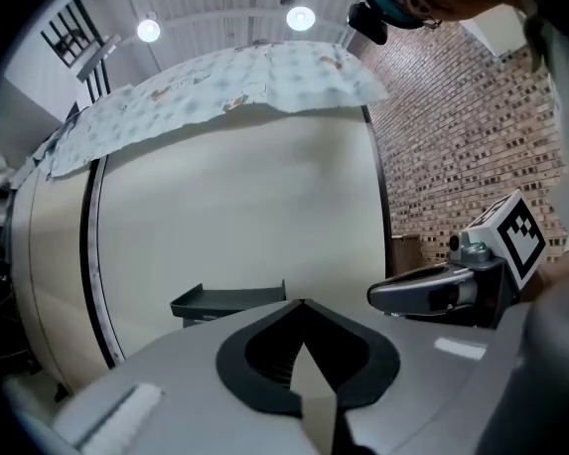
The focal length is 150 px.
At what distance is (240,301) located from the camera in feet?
0.75

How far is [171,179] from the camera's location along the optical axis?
315mm

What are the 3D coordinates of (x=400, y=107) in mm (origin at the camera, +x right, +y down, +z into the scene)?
(1544, -1667, 1366)

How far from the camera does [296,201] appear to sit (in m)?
0.29

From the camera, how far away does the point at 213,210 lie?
0.990 feet

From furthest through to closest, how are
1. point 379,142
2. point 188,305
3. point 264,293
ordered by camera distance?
point 379,142 → point 264,293 → point 188,305

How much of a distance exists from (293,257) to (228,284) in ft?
0.47

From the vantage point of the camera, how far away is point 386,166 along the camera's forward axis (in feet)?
6.12

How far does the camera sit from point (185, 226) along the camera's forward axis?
30.4 centimetres

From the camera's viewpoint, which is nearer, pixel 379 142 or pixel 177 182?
pixel 177 182

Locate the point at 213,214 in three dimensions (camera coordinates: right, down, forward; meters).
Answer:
(-0.148, -0.028, 0.301)

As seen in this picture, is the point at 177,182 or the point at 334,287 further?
the point at 177,182

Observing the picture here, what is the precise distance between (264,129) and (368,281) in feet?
1.33

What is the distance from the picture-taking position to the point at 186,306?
0.19 meters

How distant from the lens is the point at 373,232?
0.28m

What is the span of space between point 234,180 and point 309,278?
0.25 m

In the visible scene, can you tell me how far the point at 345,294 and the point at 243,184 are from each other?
30.8 cm

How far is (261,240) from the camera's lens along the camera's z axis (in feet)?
0.95

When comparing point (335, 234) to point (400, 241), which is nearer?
point (335, 234)

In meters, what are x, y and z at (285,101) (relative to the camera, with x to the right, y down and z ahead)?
(-0.003, -0.299, 0.296)

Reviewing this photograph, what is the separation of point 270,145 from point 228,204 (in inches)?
6.09

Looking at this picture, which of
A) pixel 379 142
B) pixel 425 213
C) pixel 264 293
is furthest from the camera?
pixel 379 142

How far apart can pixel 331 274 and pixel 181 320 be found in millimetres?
367
